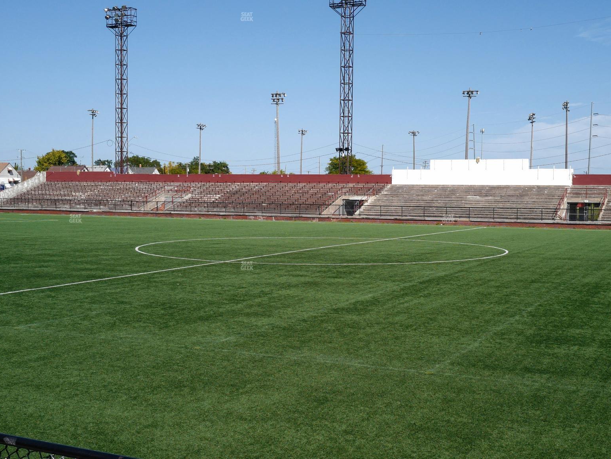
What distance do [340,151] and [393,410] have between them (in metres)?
57.9

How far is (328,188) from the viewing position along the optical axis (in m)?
55.8

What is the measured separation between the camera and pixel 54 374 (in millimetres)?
6248

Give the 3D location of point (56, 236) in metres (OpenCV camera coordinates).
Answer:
(-9.61, 0.28, 25.13)

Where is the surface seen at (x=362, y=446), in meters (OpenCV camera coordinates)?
(0.40, 1.52, 4.44)

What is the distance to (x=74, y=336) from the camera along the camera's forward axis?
25.8ft

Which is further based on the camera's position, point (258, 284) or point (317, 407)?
point (258, 284)

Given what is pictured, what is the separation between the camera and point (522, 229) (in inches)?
1302

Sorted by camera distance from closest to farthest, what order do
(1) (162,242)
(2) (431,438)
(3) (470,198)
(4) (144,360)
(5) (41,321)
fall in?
(2) (431,438)
(4) (144,360)
(5) (41,321)
(1) (162,242)
(3) (470,198)

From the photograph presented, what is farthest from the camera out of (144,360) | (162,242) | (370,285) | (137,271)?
(162,242)

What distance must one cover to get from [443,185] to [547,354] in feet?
154

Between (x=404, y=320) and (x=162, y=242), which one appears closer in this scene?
(x=404, y=320)

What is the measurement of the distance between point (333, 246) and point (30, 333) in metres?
13.6

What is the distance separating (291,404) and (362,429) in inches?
30.5

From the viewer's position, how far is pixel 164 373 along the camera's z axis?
623 cm

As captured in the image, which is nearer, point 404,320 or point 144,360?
point 144,360

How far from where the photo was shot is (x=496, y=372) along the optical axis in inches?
243

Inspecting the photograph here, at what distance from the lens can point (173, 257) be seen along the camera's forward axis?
17248 mm

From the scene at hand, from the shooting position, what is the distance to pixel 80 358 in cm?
682

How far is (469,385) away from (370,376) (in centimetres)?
94

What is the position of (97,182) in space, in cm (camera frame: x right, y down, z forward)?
(-2128, -483, 6660)

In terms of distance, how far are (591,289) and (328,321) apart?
229 inches

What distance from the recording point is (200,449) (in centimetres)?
444
